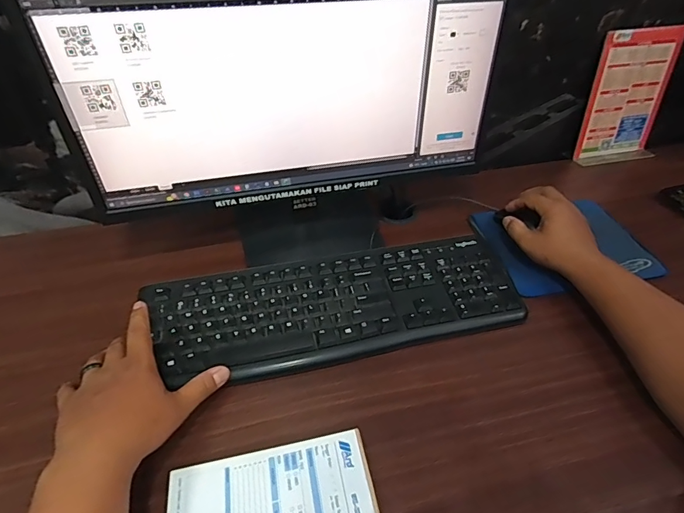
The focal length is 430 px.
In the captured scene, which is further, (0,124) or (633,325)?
(0,124)

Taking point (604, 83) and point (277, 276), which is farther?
point (604, 83)

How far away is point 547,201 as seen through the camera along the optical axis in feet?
1.796

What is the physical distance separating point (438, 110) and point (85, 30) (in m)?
0.385

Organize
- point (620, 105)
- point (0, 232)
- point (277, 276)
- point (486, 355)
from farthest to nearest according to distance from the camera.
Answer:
point (620, 105) → point (0, 232) → point (277, 276) → point (486, 355)

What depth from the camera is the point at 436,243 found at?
1.908 feet

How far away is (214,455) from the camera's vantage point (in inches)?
15.16

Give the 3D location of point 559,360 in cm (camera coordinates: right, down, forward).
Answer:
(23.8, 11.3, 45.9)

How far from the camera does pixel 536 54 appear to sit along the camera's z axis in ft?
2.179

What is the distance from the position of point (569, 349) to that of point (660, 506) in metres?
0.158

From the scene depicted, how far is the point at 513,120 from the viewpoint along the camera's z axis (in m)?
0.722

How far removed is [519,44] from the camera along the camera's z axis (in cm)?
64.3

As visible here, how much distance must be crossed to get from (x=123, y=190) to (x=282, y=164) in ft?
0.614

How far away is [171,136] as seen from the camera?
48.4 centimetres

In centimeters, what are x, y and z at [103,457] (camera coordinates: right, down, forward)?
(-17.0, 14.4, 31.1)

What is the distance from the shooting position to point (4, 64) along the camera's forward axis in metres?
0.516

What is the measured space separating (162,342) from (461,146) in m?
0.447

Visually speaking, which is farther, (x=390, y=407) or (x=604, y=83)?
(x=604, y=83)

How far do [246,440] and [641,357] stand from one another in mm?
401

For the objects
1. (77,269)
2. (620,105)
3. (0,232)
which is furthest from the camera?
(620,105)

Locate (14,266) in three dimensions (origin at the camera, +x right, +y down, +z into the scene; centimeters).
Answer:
(-45.0, 1.3, 60.0)

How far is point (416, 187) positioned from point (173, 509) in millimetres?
510

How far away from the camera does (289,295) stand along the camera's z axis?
50.7cm
